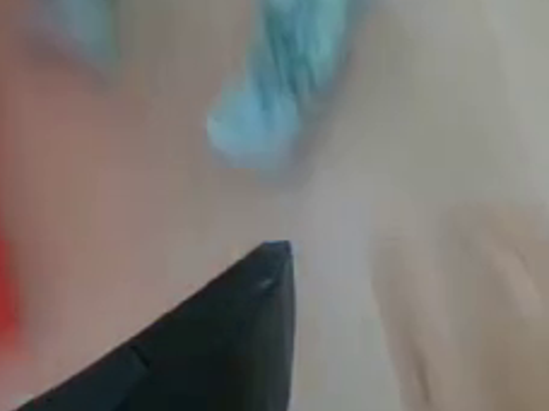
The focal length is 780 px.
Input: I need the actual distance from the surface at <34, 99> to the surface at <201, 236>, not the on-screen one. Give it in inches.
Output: 2.2 in
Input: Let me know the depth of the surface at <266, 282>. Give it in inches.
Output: 3.7 in
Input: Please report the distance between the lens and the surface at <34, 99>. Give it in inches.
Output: 7.8 in
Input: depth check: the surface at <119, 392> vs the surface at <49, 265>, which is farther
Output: the surface at <49, 265>
